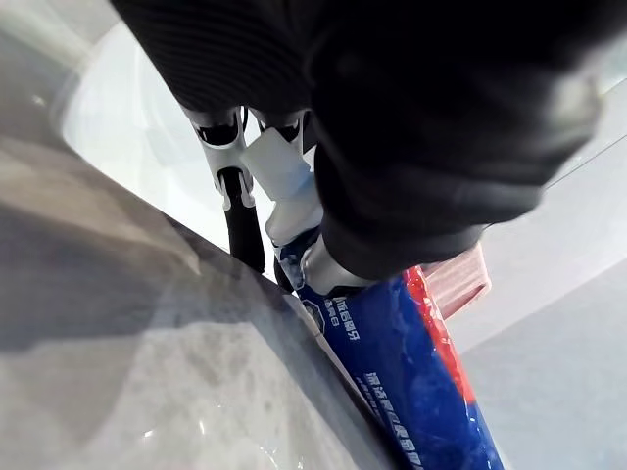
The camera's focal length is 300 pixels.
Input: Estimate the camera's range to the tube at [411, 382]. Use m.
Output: 0.099 metres
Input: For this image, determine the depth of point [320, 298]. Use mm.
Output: 106 millimetres
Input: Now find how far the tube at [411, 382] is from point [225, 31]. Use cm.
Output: 10.9 centimetres
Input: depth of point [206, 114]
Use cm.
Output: 9.5 centimetres
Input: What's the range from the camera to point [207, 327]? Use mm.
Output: 70 millimetres
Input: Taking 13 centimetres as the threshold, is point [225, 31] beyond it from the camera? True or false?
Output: False
